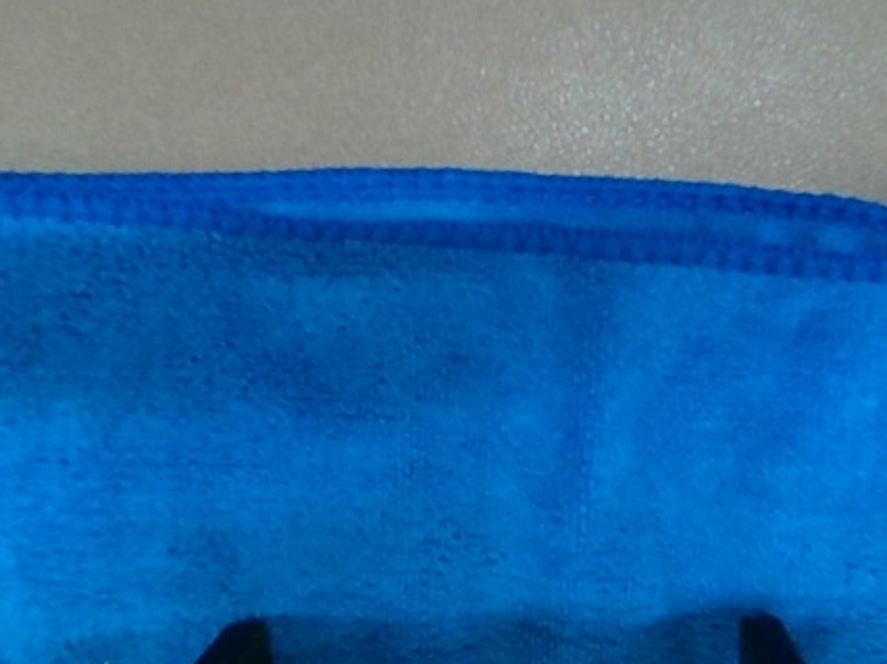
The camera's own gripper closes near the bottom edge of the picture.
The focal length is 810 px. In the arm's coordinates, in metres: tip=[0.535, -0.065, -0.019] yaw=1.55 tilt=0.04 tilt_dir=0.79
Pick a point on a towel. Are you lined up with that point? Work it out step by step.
Towel: pixel (500, 433)
Spot straight below the gripper: (505, 637)
Offset right in the image ≈ 0.001 m
Offset up in the image ≈ 0.047 m
Image right, in the arm's axes = (cos(yaw), sin(yaw)) = (cos(1.55), sin(1.55)) = (0.021, 1.000)
Image up, in the arm's axes = (-sin(yaw), cos(yaw)) = (-1.000, 0.021)
Move = offset right · image right + offset up · image up = 0.001 · (0.021, 1.000) + 0.047 · (-1.000, 0.021) = (-0.047, 0.002) m
Target = tip + move = (0.535, -0.065) + (-0.047, 0.002) = (0.488, -0.063) m
Distance to move = √((-0.047)² + 0.002²) = 0.047 m
Lined up (within 0.02 m)? 0.047 ≥ 0.02, so no
